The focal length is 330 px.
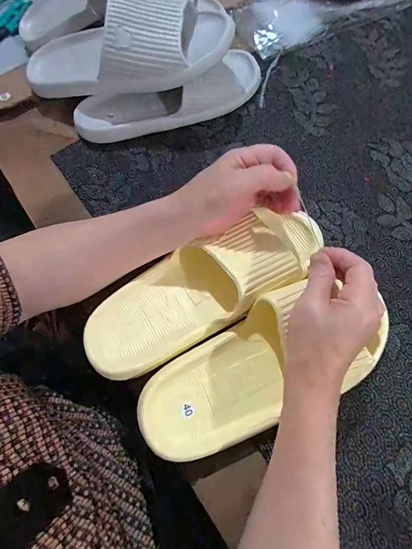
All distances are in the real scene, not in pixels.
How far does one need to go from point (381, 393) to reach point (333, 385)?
0.400 ft

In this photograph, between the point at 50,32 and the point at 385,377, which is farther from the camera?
the point at 50,32

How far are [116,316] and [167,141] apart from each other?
243 mm

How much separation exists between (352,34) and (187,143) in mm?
356

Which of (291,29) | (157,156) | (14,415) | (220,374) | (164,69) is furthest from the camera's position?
(291,29)

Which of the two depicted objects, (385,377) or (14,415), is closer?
(14,415)

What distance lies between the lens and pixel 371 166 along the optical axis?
1.399 feet

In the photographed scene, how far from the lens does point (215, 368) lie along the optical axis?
0.33 metres

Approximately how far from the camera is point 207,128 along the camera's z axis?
443 millimetres

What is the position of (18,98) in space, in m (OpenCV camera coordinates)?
(-0.269, -0.256, 0.461)

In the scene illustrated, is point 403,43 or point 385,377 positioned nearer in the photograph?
point 385,377

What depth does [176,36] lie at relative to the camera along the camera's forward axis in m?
0.35

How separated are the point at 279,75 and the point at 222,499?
538 millimetres

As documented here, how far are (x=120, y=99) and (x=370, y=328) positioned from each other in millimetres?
400

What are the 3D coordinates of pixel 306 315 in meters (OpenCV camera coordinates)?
(0.081, 0.031, 0.267)

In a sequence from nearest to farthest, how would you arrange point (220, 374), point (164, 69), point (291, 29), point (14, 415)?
point (14, 415), point (220, 374), point (164, 69), point (291, 29)

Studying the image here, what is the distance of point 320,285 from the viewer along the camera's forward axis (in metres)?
0.27

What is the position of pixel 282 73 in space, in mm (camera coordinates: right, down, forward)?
(119, -314, 472)

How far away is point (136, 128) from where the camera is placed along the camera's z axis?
0.43m

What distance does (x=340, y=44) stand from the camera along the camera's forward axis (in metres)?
0.49

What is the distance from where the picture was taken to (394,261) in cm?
38.8

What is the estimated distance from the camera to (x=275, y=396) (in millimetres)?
325

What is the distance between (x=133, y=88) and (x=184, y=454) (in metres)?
0.41
